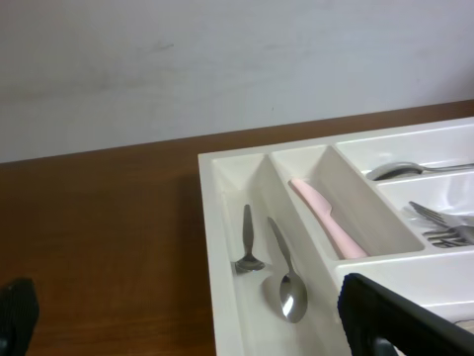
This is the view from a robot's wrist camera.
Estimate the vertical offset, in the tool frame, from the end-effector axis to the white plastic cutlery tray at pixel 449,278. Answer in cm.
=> down 10.6 cm
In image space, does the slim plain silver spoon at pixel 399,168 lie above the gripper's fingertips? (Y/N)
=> Y
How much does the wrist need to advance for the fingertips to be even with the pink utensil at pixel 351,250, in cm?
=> about 17.2 cm
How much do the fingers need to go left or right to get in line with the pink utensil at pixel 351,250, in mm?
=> right 153 mm
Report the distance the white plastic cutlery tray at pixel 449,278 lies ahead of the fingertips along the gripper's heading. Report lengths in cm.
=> about 11.7 cm
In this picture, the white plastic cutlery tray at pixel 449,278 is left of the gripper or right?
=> right
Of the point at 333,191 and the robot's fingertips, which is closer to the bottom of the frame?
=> the robot's fingertips
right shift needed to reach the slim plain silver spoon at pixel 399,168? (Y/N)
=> Y
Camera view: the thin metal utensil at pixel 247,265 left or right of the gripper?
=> right
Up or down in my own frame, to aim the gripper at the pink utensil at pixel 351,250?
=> down
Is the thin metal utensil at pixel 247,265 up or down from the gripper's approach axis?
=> down
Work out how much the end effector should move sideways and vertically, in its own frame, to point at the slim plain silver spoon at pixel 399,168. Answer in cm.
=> right 26.9 cm and down 9.6 cm
